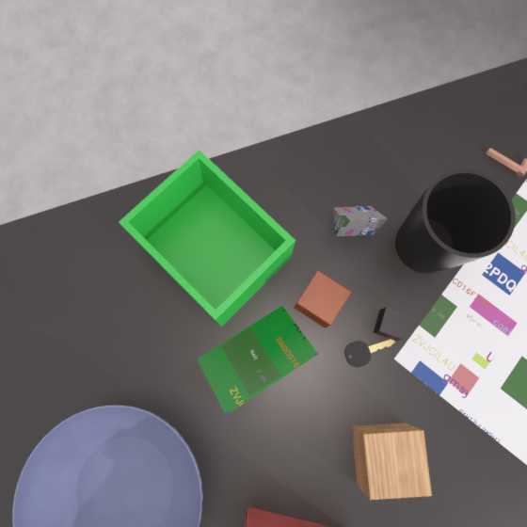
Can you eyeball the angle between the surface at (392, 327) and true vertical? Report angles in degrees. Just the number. 90
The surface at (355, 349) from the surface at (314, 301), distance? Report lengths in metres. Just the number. 0.070
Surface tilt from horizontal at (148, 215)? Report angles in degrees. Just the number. 90
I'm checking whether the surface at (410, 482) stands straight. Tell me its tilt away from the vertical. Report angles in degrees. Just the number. 90
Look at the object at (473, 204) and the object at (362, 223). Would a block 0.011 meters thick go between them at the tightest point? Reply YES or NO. YES
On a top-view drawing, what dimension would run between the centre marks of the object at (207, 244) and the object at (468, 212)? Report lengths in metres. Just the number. 0.221
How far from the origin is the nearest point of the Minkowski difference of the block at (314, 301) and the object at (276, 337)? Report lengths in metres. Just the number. 0.008
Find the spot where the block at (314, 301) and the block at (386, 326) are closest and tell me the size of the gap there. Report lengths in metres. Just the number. 0.038
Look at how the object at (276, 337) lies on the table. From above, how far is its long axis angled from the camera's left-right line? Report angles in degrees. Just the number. 32
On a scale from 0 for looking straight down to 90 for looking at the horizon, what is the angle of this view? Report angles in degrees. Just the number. 13
